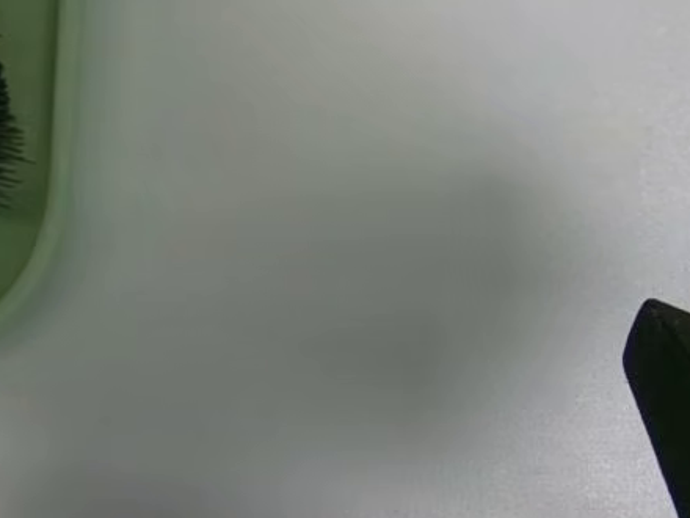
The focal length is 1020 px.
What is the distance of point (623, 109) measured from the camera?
187 mm

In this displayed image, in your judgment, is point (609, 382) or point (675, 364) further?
point (609, 382)

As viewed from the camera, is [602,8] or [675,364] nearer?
[675,364]

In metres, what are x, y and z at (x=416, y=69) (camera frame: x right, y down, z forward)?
(0.011, -0.032, 0.187)

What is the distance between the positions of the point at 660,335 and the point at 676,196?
65 mm

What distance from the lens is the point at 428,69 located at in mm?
187

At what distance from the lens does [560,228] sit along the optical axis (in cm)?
18.8

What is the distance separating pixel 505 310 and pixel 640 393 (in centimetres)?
5.5

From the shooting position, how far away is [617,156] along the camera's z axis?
7.37 inches

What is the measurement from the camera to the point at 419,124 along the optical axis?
0.615 ft

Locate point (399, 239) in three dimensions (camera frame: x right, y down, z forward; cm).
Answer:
(0.9, -0.3, 18.8)

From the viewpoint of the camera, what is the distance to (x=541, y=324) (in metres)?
0.19

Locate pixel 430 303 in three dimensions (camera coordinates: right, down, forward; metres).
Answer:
(0.014, 0.008, 0.188)

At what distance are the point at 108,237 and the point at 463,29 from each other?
2.82 inches

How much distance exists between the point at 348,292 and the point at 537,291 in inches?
1.27

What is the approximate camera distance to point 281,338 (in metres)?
0.19

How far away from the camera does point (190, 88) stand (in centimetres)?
18.7

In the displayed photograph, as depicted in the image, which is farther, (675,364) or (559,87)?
(559,87)

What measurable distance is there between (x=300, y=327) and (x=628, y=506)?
0.216 feet

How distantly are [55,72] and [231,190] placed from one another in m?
0.04

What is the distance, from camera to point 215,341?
18.9cm
